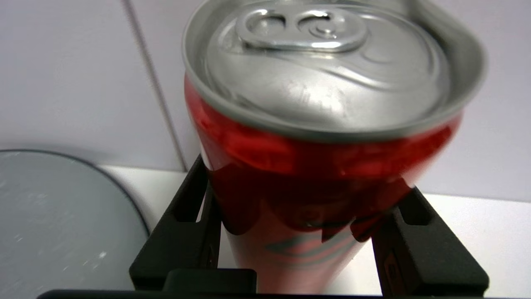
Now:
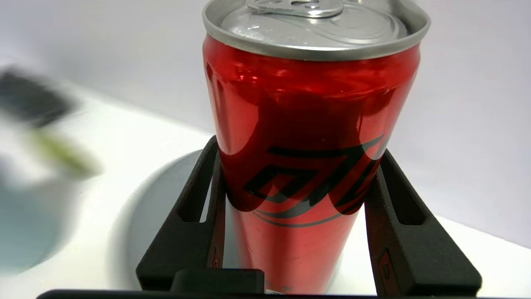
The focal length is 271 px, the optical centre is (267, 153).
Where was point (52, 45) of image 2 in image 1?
out of view
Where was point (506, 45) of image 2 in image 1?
out of view
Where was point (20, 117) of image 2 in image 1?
out of view
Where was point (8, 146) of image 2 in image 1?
out of view
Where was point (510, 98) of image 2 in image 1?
out of view
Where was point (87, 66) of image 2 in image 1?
out of view
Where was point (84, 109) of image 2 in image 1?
out of view
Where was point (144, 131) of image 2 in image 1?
out of view
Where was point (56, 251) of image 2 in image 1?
out of view
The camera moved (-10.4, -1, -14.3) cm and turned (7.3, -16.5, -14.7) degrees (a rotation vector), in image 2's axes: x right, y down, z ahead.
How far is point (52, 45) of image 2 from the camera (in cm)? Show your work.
In image 1: out of view, so can't triangulate
Depth ≈ 43.5 cm
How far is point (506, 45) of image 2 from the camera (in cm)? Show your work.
In image 1: out of view, so can't triangulate
Depth ≈ 19.1 cm
